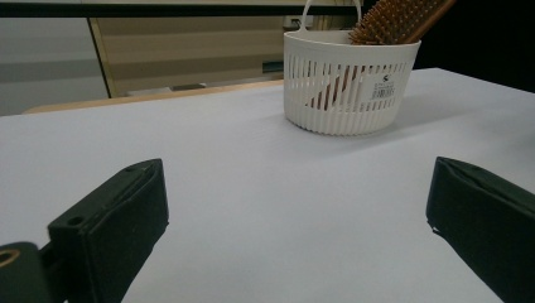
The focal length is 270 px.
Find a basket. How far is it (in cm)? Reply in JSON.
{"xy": [346, 78], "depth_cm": 28.1}
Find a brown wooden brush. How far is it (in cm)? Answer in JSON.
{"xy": [396, 22], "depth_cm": 31.5}
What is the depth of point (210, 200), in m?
0.218
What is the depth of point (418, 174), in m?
0.255
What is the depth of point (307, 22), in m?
1.515
